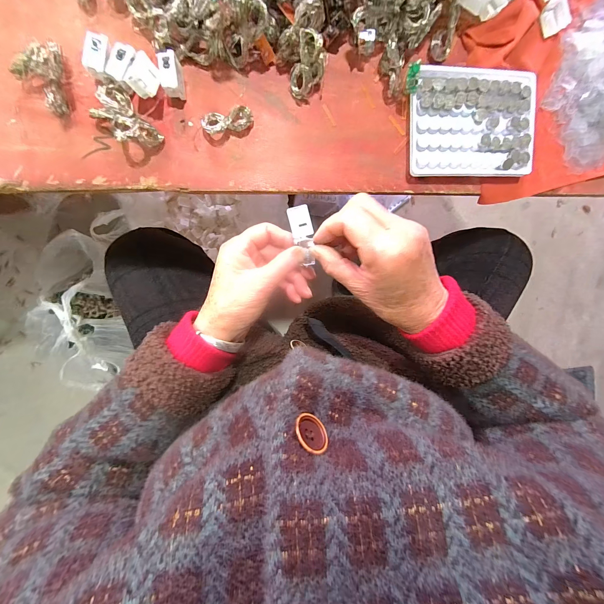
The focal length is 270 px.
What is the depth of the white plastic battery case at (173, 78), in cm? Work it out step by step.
Endpoints: (167, 49), (175, 98)
Real size ≈ 4.1 cm
Apparent size = sqrt((175 - 167)^2 + (98 - 49)^2) = 50 px
Distance from the camera = focal length * real size / apparent size = 270 * 4.1 / 50 = 22.1 cm
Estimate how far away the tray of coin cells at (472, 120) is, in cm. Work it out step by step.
Endpoints: (409, 120), (535, 120)
Real size ≈ 12.4 cm
Apparent size = 535 - 409 = 126 px
Distance from the camera = focal length * real size / apparent size = 270 * 12.4 / 126 = 26.6 cm
